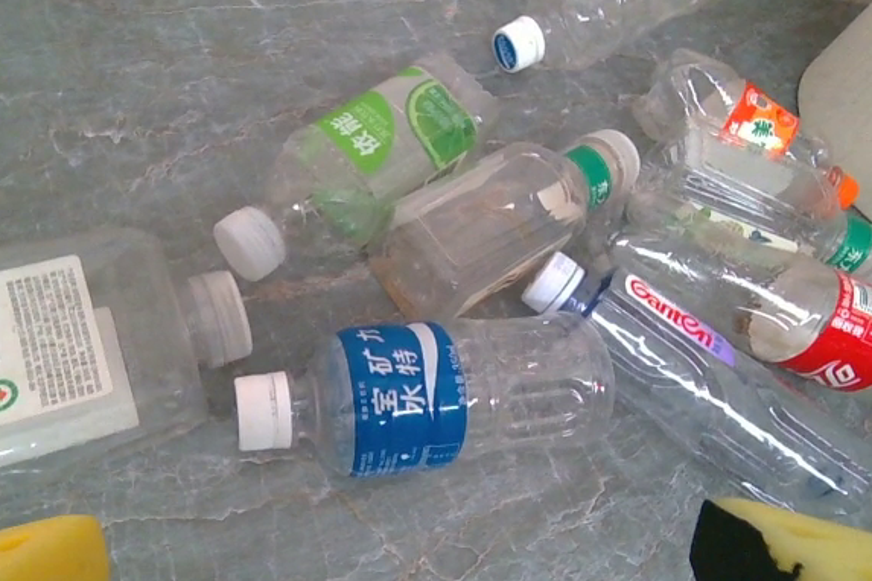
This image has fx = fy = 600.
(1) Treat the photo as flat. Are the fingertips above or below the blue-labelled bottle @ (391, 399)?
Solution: The fingertips appear below the blue-labelled bottle @ (391, 399) in the photo.
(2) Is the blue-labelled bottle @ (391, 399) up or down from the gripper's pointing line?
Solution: In the end effector's frame, pointing straight at the blue-labelled bottle @ (391, 399) requires the gripper to move down.
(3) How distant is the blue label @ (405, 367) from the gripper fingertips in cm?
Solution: Distance from the claw tips to the blue label @ (405, 367) is estimated at 14 centimeters.
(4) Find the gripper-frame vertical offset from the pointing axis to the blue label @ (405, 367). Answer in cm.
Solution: The gripper's vertical error to the blue label @ (405, 367), expressed in its own frame, is 5 centimeters down.
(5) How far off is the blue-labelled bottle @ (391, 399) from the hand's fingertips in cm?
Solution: The blue-labelled bottle @ (391, 399) is located 13 centimeters from the end effector's fingertips.
